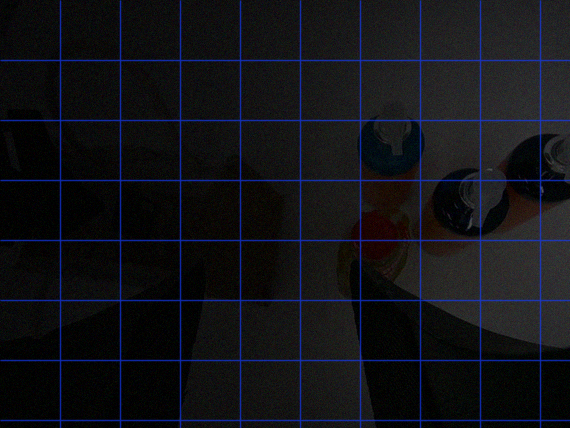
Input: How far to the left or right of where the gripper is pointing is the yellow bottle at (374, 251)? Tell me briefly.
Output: For the yellow bottle at (374, 251): 0.058 metres to the right.
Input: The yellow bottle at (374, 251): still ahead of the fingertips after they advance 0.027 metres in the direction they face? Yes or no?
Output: Yes.
